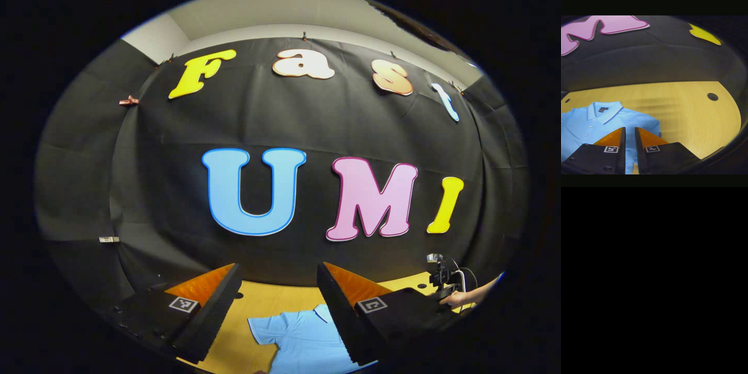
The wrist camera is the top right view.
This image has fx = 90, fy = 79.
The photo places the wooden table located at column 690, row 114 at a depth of 288mm.
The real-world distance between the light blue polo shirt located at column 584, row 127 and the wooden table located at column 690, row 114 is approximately 426mm.
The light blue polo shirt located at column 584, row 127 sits 217mm from the camera.
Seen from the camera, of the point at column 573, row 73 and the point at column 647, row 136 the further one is the point at column 573, row 73.
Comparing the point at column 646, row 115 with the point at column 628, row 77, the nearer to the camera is the point at column 646, row 115.
